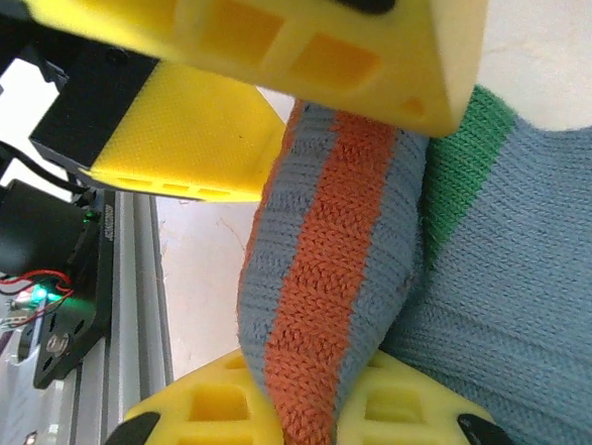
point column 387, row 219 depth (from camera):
3 inches
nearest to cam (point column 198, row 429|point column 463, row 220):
point column 198, row 429
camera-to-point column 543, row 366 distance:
3 inches
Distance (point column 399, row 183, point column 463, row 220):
1 inch
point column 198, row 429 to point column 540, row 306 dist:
3 inches
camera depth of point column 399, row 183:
3 inches
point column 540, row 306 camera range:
3 inches
